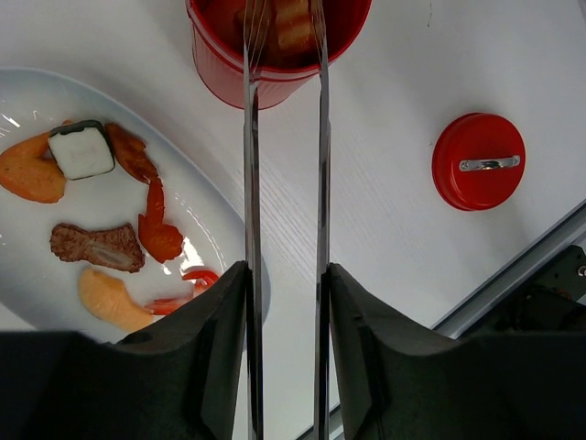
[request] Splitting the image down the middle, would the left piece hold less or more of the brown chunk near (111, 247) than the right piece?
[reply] more
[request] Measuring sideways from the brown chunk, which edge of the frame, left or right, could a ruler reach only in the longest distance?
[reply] right
